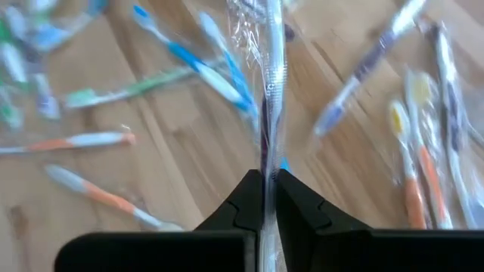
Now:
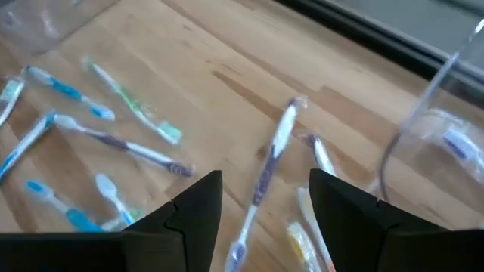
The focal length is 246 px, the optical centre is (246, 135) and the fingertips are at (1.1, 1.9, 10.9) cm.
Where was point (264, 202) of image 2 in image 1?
[366, 81]
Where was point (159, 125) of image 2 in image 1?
out of view
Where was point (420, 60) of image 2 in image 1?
out of view
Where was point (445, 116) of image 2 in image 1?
out of view
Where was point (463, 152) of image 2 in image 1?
out of view
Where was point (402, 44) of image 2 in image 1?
out of view
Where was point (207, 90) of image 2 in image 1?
out of view
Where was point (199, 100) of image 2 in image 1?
out of view
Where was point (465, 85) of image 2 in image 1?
out of view
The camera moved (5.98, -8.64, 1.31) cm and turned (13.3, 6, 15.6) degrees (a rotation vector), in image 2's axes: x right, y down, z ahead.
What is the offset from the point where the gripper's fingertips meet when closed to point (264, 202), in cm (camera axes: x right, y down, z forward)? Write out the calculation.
Same point in image 1: (366, 81)
Lens distortion: small
With the camera's turn undone = (366, 81) rotated by (-13.3, -6, -15.6) degrees = (322, 115)
Parallax in y = 115 - 202 = -87 px
Pixels from centre = 115 - 135 = -20 px
Depth = (focal length * move down - pixels from centre * move ahead) / parallax = (246 * (-8.64) - (-20) * 1.31) / (-87) = (-2125.44 - (-26.2)) / (-87) = -2099.24 / (-87) = 24.1 cm
Right of the camera = (x - centre x) * depth / focal length = (264 - 246) * 24.1 / 246 = 1.8 cm
Down from the camera = (y - centre y) * depth / focal length = (202 - 135) * 24.1 / 246 = 6.6 cm
Offset = (right, down, depth) - fingertips = (1.8, 6.6, 24.1) - (1.1, 1.9, 10.9) = (0.7, 4.7, 13.2) cm
Between the fingers? no
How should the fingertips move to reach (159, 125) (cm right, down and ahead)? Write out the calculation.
Same point in image 1: out of view, so can't triangulate
Depth by eye: about 28.5 cm
Right of the camera = (x - centre x) * depth / focal length = (159 - 246) * 28.5 / 246 = -10.1 cm
Down from the camera = (y - centre y) * depth / focal length = (125 - 135) * 28.5 / 246 = -1.2 cm
Offset = (right, down, depth) - fingertips = (-10.1, -1.2, 28.5) - (1.1, 1.9, 10.9) = (-11.2, -3.1, 17.6) cm
Between the fingers? no
